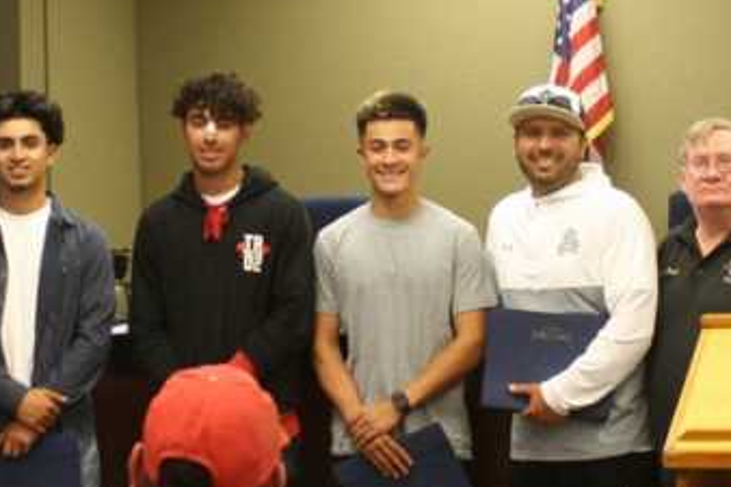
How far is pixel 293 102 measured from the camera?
26.7 ft

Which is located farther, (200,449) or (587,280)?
(587,280)

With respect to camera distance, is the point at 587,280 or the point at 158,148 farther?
the point at 158,148

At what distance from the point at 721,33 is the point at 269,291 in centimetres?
361

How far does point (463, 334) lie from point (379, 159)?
0.48m

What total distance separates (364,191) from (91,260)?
3582 millimetres

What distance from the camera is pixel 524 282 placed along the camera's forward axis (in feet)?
14.4

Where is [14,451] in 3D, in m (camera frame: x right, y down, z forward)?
(-0.86, 0.51, 4.44)

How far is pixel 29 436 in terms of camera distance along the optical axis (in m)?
4.43

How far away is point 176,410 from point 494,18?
19.1ft

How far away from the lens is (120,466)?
193 inches

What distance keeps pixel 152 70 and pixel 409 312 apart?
418 cm

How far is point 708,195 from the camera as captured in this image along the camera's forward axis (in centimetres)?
409

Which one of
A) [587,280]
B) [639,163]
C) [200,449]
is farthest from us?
[639,163]

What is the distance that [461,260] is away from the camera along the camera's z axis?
4.42m

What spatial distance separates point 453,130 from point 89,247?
3.52 m

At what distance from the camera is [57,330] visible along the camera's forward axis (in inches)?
177

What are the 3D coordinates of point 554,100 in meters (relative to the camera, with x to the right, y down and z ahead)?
(0.45, -0.34, 4.36)

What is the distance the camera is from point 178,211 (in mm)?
4614

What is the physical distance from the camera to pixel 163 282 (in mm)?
4605

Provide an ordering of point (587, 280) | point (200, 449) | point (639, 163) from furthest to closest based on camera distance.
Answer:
point (639, 163), point (587, 280), point (200, 449)

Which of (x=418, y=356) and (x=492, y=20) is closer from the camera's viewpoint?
(x=418, y=356)

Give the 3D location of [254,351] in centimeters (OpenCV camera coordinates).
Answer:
(-27, 26, 443)
